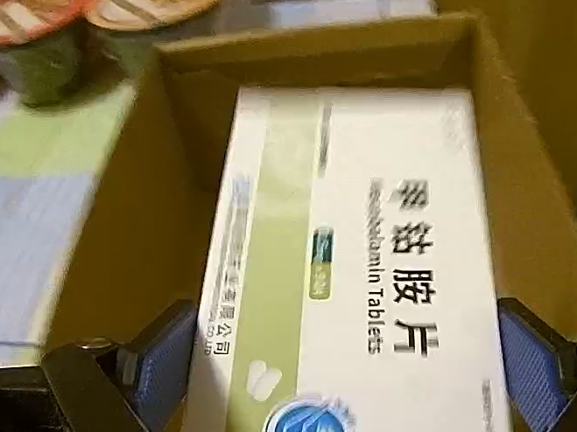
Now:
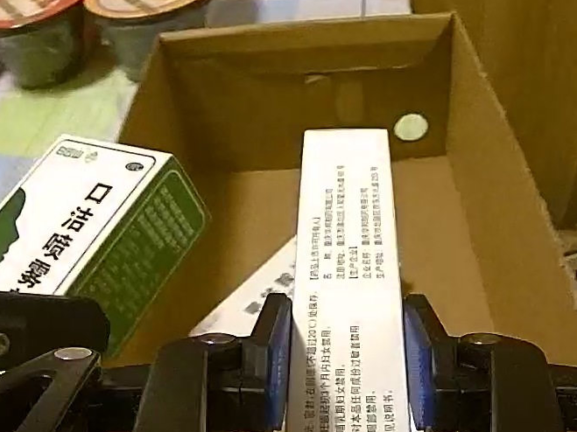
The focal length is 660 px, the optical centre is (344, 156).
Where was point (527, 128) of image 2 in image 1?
[559, 132]
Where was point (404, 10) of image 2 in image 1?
[424, 11]
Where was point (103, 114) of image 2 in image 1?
[109, 131]
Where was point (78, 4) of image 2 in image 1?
[79, 17]
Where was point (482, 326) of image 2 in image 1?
hidden
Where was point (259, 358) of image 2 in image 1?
on the gripper
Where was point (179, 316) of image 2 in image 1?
hidden
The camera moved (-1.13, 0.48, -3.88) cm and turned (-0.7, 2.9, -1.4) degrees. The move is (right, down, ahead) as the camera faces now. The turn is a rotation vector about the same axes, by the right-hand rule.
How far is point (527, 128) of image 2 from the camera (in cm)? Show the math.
Match in image 1: (559, 132)
Lens distortion: too large to triangulate
Depth by eye ≈ 90.6 cm
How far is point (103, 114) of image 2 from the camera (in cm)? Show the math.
Match in image 1: (109, 131)
Lens distortion: too large to triangulate
Depth by eye ≈ 59.1 cm
